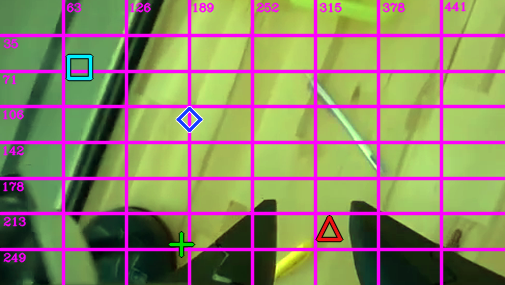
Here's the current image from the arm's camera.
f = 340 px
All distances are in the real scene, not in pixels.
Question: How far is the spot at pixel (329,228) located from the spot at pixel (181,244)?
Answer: 178 mm

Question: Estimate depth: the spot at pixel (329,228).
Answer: 359 mm

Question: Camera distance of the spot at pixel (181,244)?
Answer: 408 mm

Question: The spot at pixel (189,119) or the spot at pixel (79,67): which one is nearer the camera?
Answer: The spot at pixel (189,119)

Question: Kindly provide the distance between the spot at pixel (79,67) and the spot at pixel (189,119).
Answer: 1374 mm

